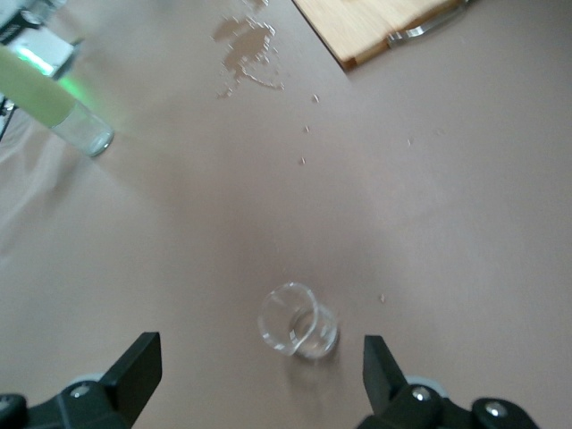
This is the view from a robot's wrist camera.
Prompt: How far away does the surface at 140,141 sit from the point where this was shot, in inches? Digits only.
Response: 23.6

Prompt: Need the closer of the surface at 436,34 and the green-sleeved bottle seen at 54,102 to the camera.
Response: surface at 436,34

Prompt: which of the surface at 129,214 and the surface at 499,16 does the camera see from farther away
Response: surface at 129,214

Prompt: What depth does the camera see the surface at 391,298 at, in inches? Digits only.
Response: 11.3

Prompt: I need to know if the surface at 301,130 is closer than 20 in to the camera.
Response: Yes.

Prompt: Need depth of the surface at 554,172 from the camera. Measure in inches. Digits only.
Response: 11.1

